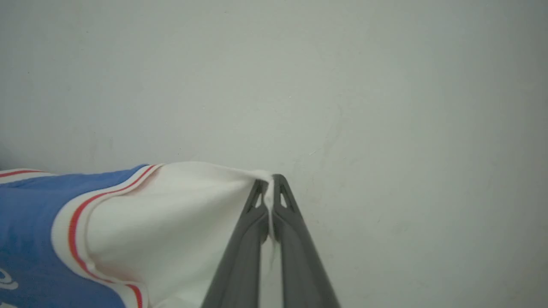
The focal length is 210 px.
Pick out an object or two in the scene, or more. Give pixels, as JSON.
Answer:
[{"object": "garment", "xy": [162, 226]}]

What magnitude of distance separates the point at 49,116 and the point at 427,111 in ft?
1.317

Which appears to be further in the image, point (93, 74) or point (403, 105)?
point (403, 105)

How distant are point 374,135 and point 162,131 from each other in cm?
23.0

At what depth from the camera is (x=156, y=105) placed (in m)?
0.187

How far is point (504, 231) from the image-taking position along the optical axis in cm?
19.7

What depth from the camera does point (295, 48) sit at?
25.7 cm

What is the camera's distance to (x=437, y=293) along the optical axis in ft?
0.730

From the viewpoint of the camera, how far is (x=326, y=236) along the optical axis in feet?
0.693

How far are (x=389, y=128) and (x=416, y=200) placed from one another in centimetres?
9.5

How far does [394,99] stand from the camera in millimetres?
246

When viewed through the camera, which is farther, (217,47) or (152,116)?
(217,47)

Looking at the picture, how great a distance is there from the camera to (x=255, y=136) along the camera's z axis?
0.637ft

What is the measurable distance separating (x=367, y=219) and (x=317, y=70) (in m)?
0.181

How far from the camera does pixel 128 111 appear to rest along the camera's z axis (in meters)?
0.189

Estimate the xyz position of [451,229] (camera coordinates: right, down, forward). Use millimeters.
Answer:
(176, 59, 200)

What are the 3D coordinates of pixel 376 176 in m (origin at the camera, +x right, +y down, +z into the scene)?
(0.097, 0.006, 0.198)
